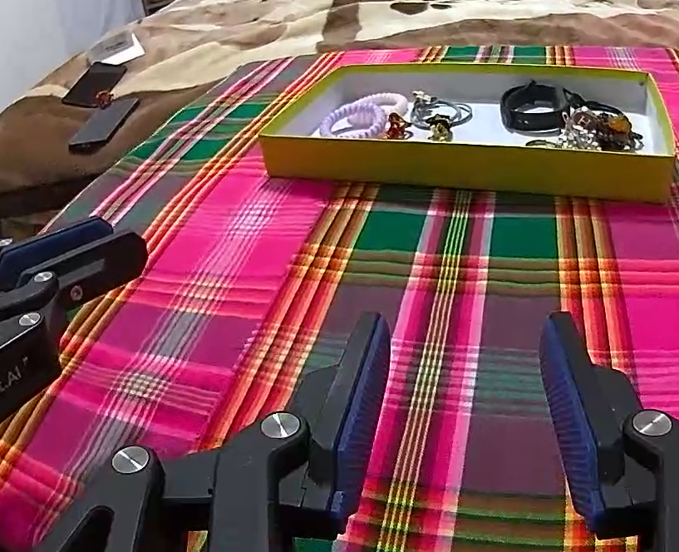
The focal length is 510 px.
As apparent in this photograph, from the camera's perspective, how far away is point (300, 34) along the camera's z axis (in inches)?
34.99

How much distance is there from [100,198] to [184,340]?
0.213 meters

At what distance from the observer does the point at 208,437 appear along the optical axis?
8.25 inches

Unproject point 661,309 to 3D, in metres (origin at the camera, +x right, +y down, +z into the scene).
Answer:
(0.148, 0.020, 0.204)

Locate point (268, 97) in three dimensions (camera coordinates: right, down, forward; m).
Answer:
(-0.079, -0.182, 0.512)

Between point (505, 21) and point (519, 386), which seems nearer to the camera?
point (519, 386)

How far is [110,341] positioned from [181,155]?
22.2 cm

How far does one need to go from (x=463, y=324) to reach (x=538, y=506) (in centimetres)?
9.6

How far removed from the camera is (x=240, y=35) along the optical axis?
2.984 ft

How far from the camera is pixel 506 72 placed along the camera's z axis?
0.389m

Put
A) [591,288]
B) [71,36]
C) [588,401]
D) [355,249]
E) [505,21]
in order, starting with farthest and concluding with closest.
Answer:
[71,36]
[505,21]
[355,249]
[591,288]
[588,401]

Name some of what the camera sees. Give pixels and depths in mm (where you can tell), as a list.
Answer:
- black band [531,107]
- yellow tray [464,170]: 301 mm

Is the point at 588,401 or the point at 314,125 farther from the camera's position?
the point at 314,125

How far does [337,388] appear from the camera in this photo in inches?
3.81

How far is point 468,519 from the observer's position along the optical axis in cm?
16.0

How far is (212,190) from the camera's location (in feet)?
1.227

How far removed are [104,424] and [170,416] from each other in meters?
0.038

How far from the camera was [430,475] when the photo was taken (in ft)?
0.581
